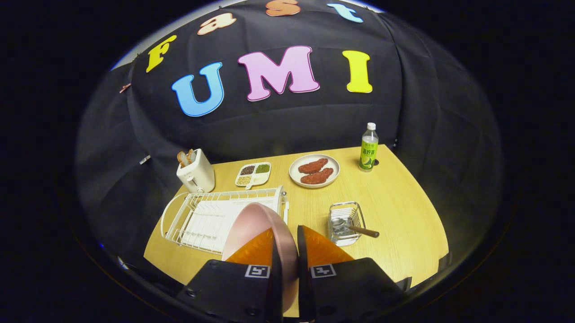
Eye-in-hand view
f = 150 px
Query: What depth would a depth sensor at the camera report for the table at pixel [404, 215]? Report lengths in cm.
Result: 32.7 centimeters
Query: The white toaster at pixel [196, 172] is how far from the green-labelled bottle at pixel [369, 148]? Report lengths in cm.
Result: 65.1 centimeters
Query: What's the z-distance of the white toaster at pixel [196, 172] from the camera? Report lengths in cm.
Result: 49.6 centimeters
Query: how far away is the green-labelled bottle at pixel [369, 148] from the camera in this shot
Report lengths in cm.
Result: 45.1 centimeters
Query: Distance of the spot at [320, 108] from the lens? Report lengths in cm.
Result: 63.4 centimeters
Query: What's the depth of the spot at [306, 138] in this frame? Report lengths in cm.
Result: 72.9 centimeters
